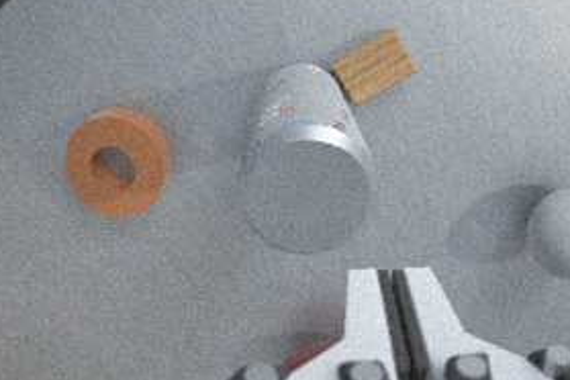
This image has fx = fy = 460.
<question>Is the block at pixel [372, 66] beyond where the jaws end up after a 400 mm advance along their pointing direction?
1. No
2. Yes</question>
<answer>1</answer>
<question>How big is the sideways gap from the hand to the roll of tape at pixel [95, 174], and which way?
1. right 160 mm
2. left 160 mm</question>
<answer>2</answer>
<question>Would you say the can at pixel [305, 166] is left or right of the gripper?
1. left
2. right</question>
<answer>1</answer>
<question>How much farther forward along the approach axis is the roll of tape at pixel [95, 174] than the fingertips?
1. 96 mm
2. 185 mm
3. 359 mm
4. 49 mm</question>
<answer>2</answer>
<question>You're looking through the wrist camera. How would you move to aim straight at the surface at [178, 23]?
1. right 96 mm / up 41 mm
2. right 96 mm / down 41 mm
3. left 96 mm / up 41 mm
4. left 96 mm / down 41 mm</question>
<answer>3</answer>
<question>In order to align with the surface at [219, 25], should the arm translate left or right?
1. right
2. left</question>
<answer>2</answer>
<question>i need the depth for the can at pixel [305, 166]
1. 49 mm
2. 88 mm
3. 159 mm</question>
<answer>3</answer>
